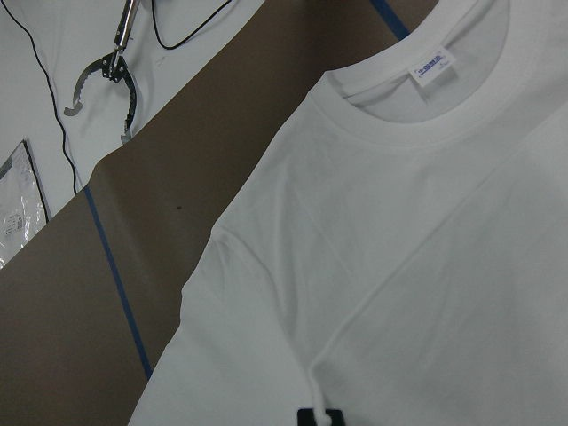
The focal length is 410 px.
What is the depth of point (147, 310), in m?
0.449
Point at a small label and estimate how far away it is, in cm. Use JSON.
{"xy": [440, 59], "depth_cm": 32.0}
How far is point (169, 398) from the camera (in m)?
0.420
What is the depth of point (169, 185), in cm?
45.1
